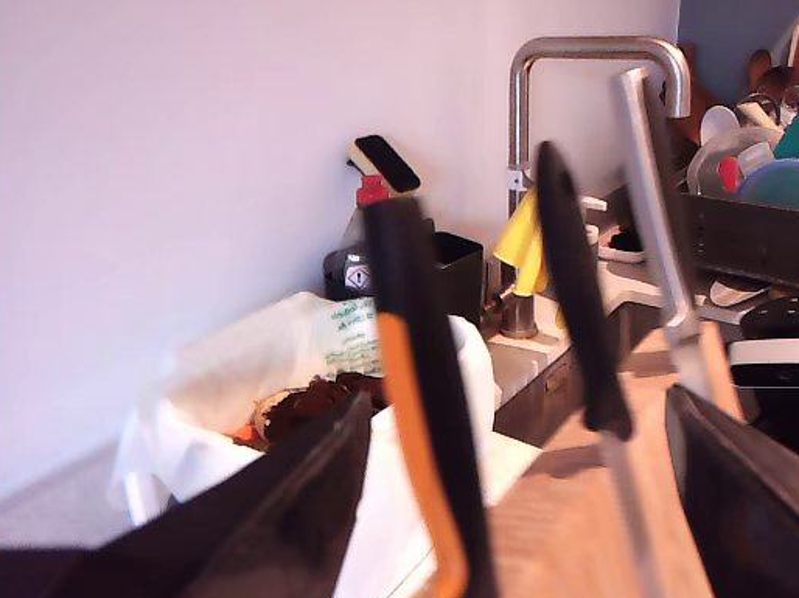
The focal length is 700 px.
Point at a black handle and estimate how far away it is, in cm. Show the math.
Pixel: (566, 247)
Opposite edges: (542, 145), (611, 431)
Apparent span = √((611 - 542)² + (431 - 145)²) = 294 px
Physical span ≈ 11.0 cm
Depth = focal length · physical span / apparent span = 700 · 11.0 / 294 = 26.2 cm
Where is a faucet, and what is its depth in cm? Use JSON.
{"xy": [546, 47], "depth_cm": 78.2}
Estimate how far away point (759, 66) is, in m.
1.26
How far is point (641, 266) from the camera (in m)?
1.17
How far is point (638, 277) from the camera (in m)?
1.14
